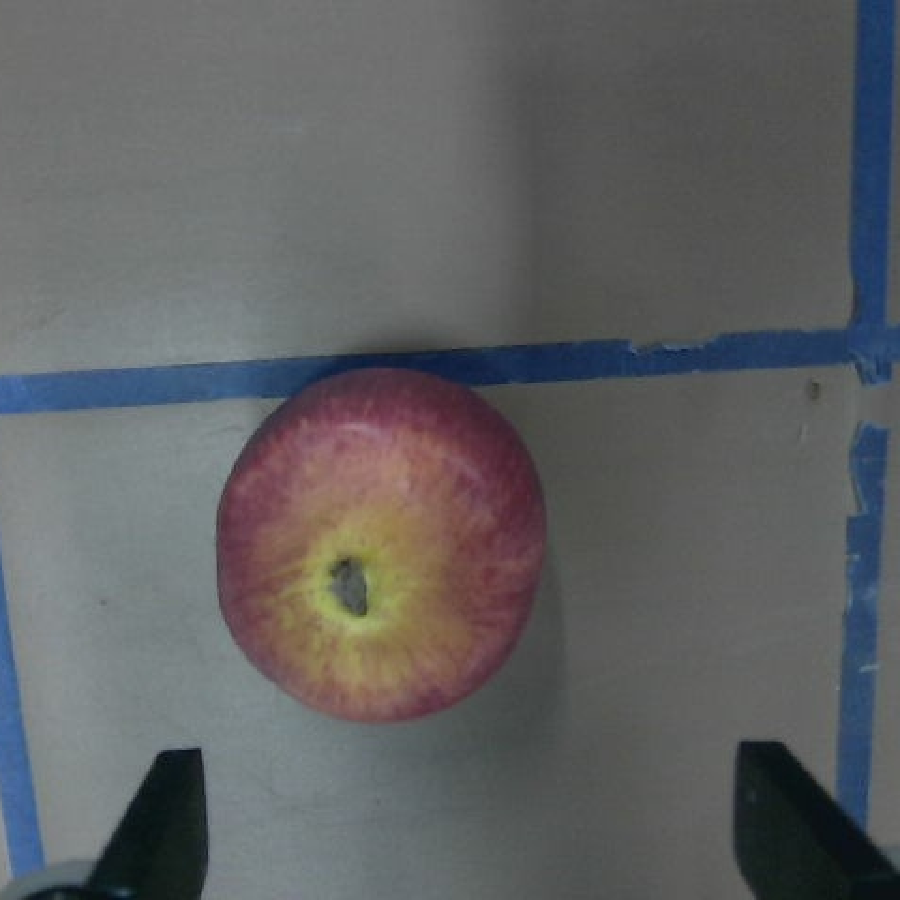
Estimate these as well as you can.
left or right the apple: left
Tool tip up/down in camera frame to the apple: up
